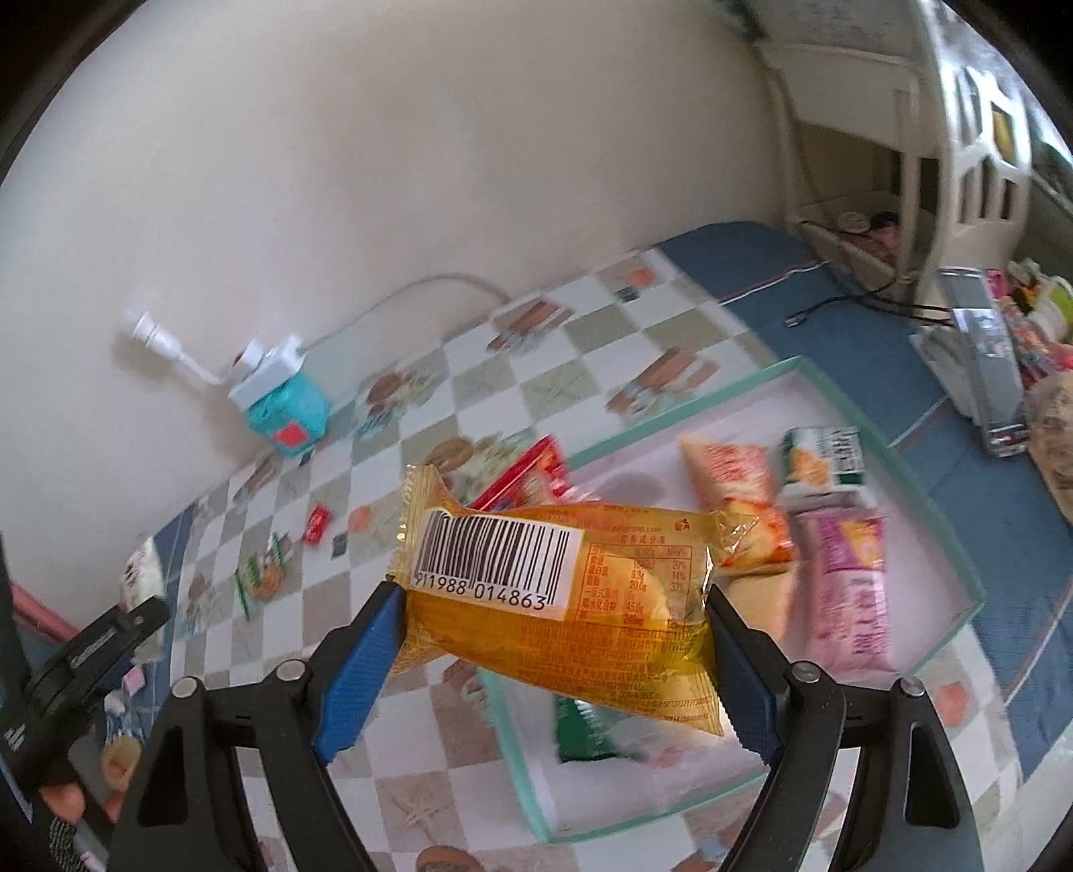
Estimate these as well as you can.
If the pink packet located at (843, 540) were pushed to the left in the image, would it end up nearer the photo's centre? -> yes
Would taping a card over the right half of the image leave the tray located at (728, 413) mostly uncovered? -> no
